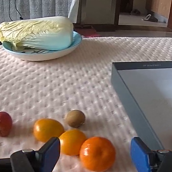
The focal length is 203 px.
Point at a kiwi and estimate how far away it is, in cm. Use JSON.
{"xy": [75, 118], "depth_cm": 26.6}
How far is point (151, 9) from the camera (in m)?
3.249
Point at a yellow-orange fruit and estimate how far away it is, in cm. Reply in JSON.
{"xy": [72, 142], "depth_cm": 22.3}
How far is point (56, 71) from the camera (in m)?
0.406
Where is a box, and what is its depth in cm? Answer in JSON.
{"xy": [125, 92], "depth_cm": 29.7}
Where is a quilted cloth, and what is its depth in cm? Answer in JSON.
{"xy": [31, 87], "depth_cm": 35.6}
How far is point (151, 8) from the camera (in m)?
3.246
